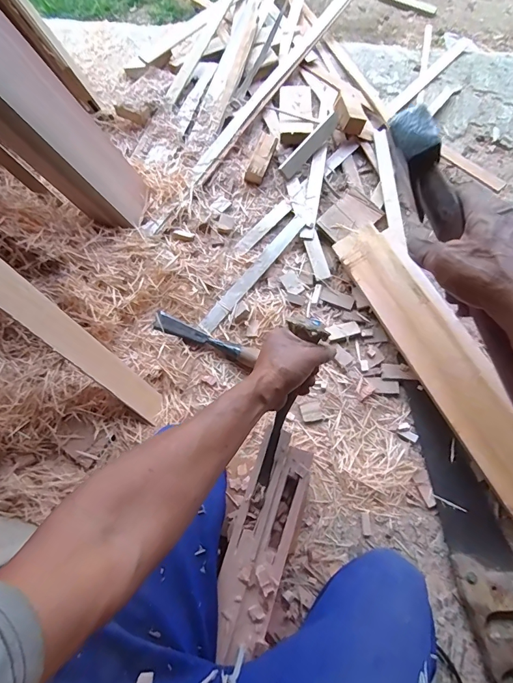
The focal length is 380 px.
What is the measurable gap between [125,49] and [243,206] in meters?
0.672

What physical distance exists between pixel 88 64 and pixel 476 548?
1.506 m

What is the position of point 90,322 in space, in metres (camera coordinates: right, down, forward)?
(-0.310, -0.035, 0.717)

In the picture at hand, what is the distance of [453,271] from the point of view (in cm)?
28.8

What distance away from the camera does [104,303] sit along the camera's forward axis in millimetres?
735

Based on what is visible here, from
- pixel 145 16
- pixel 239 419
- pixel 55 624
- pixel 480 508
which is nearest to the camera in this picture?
pixel 55 624

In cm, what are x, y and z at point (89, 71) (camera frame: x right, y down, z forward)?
(-47.9, -77.4, 110.3)

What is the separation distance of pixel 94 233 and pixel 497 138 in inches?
38.86

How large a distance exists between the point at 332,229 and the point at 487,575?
687 millimetres

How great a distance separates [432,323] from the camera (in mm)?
709

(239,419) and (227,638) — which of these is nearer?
(239,419)

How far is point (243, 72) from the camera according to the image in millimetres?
1008

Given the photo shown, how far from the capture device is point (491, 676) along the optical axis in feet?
1.867

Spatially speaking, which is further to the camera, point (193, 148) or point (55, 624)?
point (193, 148)

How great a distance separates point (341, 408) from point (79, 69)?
1.177m

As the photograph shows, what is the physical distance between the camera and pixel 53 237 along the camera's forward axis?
29.13 inches

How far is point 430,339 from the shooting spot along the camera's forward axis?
2.326 ft

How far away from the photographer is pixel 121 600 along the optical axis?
266 millimetres

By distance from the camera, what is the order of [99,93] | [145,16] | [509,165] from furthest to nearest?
1. [145,16]
2. [99,93]
3. [509,165]

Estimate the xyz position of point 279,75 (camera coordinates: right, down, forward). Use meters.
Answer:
(0.062, -0.710, 1.024)

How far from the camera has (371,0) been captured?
134.1cm

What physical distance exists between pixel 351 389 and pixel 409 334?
15.0 cm

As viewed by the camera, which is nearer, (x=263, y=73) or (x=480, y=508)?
(x=480, y=508)
